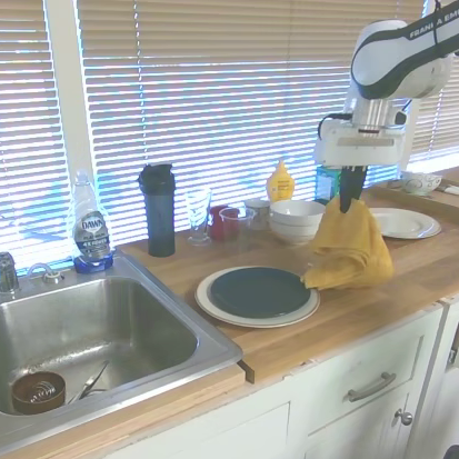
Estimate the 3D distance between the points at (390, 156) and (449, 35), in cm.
30.9
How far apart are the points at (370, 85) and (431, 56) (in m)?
0.093
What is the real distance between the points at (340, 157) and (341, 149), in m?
0.015
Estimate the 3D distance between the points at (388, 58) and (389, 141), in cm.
24.5
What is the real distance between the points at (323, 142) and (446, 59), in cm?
22.6
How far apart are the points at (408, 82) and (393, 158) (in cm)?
22.5
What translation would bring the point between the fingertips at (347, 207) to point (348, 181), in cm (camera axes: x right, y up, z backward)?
-1.2, 4.7, 3.8
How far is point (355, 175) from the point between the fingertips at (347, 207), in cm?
7.2
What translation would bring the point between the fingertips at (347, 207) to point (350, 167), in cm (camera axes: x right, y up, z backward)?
-1.2, 7.4, 5.0
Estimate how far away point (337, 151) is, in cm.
85.3
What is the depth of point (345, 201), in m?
0.924
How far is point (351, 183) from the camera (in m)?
0.902
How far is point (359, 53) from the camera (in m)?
0.712
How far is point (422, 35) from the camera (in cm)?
63.5
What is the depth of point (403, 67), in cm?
66.4
